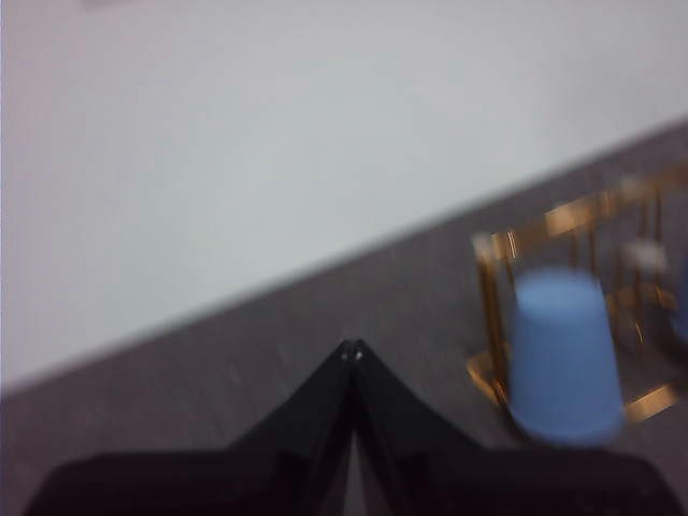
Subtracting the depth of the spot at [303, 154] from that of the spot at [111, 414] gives -0.144 metres.
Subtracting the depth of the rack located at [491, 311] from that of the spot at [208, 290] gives 0.373 metres.
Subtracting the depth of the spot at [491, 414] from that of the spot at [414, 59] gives 0.303 metres.
